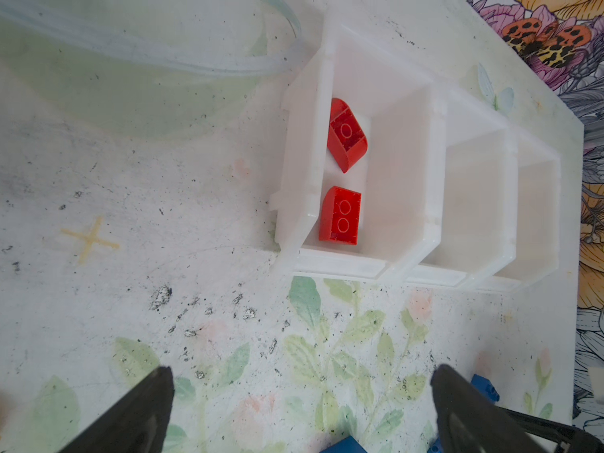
Moving straight along its axis, the tool tip reaches the level of the red bin at 304,173 after 5 inches.
Aiming the end effector at the red bin at 304,173 requires, in the camera image, a move up.
